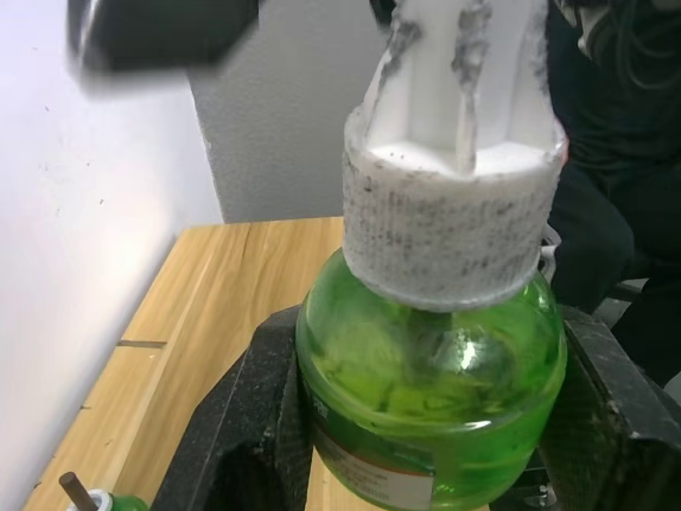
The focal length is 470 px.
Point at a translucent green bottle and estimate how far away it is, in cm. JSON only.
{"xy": [433, 403], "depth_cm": 6.1}
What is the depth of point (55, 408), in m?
0.332
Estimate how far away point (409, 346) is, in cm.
6.0
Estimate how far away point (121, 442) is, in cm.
32.0
